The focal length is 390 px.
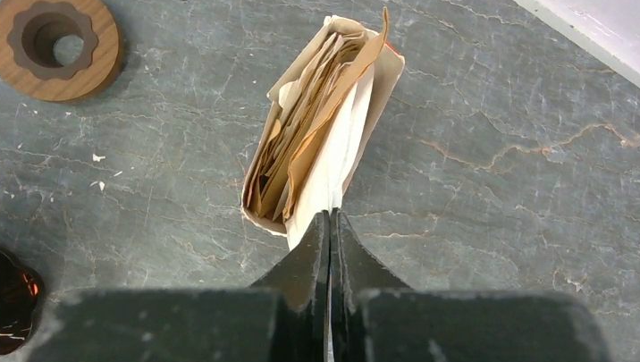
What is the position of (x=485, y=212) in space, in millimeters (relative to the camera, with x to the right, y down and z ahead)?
(169, 32, 386)

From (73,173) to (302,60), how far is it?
24.2 cm

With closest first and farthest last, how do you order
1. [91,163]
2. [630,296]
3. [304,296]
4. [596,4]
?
1. [304,296]
2. [91,163]
3. [596,4]
4. [630,296]

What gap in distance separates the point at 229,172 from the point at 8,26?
209 millimetres

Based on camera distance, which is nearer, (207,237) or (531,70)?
(207,237)

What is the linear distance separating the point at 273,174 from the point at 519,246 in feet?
0.943

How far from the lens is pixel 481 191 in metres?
0.386

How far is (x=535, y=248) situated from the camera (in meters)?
0.391

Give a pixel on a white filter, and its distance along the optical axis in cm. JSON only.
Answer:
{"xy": [341, 144], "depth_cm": 16.7}

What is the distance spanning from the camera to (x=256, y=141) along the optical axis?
14.32 inches

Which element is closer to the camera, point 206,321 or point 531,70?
point 206,321

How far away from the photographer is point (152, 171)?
0.354m

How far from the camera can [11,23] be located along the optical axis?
0.319 meters

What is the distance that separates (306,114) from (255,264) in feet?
0.576

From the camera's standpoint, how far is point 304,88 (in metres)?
0.242

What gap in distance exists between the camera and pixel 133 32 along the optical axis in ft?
1.164

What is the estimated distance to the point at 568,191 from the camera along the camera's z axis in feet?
1.299

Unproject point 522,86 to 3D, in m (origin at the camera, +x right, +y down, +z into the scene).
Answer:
(0.212, -0.099, 0.393)
